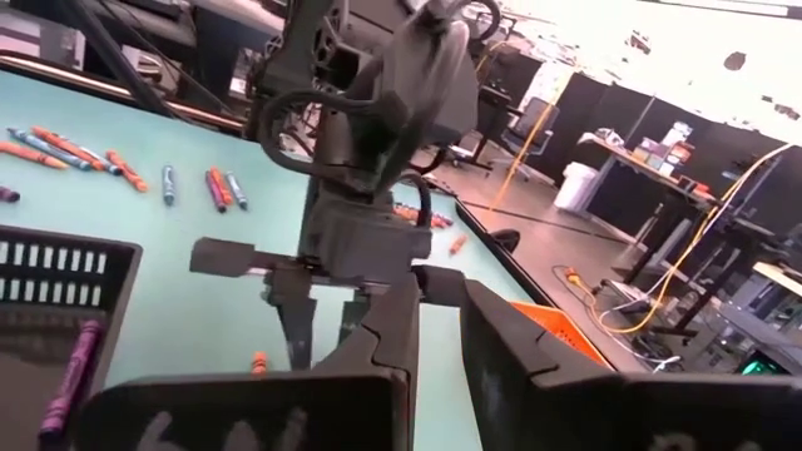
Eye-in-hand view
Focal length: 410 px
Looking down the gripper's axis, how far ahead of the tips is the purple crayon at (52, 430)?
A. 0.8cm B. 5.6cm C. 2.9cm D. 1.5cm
B
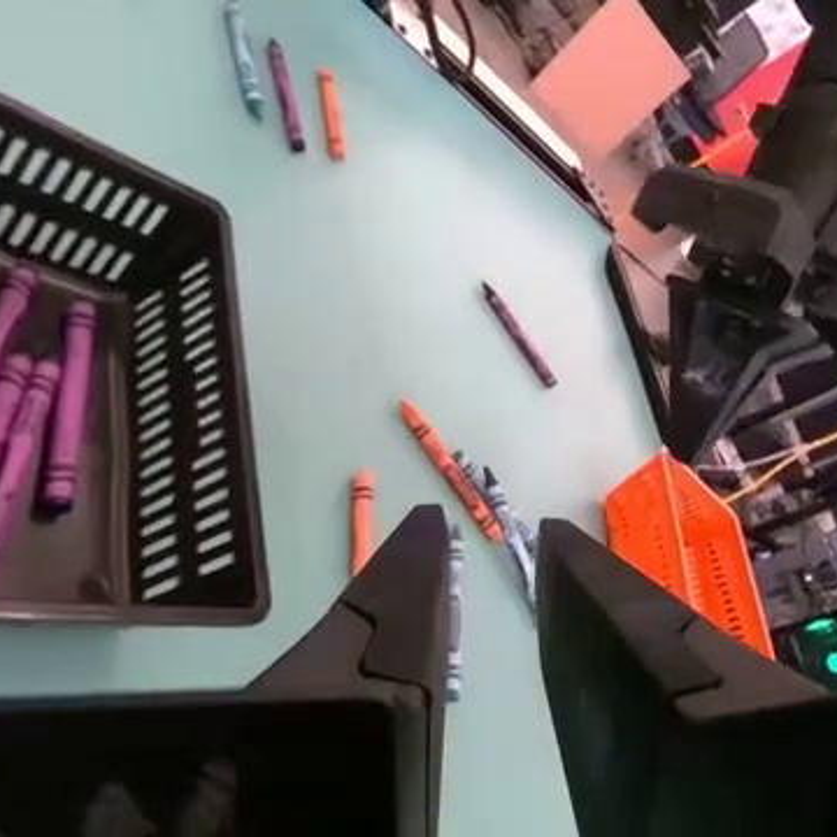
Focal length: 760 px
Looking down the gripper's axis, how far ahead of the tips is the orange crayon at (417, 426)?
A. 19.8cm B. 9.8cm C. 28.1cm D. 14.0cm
C
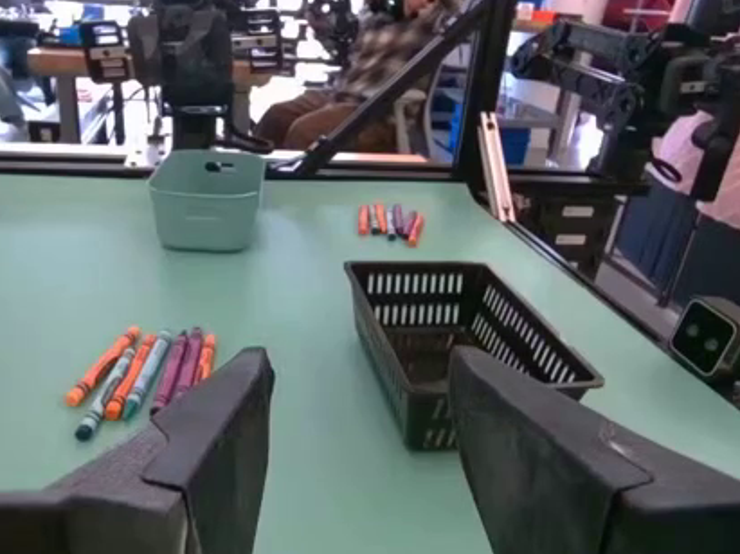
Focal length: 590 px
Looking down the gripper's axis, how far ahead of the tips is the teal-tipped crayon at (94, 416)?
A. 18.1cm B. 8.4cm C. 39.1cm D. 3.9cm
A
